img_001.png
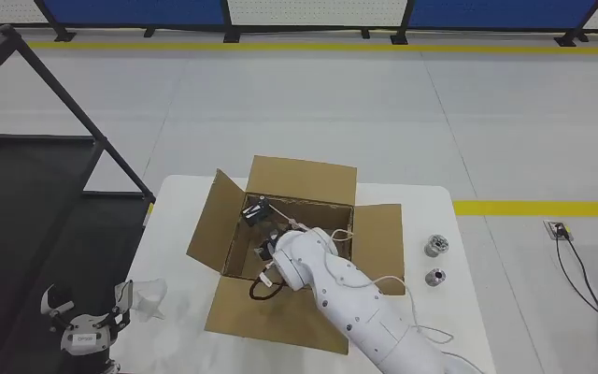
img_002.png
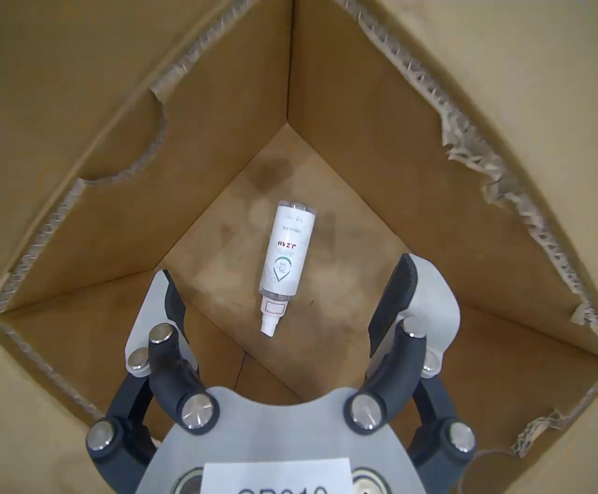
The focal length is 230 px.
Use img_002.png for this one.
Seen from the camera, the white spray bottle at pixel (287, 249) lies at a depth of 8.6 in.
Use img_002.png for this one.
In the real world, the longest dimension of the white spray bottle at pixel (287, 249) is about 5.4 in.
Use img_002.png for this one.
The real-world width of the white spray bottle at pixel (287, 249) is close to 1.5 in.
